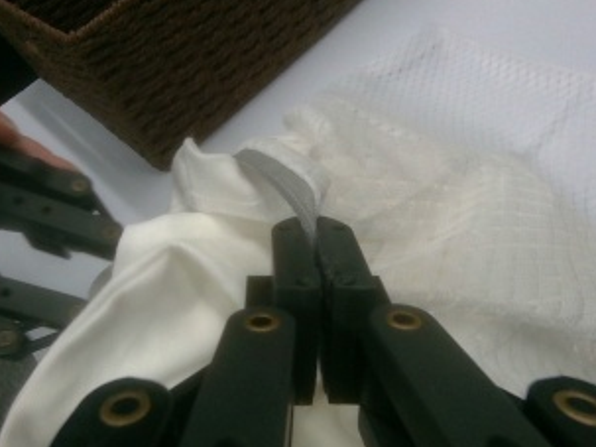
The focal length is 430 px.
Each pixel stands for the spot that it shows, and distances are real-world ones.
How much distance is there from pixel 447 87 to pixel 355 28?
10.4 cm

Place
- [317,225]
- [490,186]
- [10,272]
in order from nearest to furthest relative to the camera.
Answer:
1. [317,225]
2. [490,186]
3. [10,272]

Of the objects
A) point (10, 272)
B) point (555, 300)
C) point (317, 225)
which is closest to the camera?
point (317, 225)

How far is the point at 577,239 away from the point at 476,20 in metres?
0.189

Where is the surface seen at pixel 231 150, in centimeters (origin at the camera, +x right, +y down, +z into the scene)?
(-5.1, -5.5, 32.3)

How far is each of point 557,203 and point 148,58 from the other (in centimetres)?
25.3

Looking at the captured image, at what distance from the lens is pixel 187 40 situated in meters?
0.273

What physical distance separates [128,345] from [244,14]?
254mm

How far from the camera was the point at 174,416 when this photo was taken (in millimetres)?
56

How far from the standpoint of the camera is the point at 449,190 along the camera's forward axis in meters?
0.252

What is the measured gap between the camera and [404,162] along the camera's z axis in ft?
0.877

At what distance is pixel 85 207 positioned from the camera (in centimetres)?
16.0

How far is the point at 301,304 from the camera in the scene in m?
0.080

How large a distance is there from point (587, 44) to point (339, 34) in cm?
17.4

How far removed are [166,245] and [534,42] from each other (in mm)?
300

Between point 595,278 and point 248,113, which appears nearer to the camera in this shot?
point 595,278

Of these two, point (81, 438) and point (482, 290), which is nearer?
point (81, 438)

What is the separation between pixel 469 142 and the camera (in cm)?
27.6

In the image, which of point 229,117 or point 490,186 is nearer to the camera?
point 490,186

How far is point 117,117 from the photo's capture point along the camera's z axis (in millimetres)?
282

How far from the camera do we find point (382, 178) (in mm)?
264

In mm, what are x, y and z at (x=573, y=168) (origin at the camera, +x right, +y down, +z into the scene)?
(155, -31, 252)

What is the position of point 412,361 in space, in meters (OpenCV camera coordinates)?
(0.016, 0.020, 0.062)
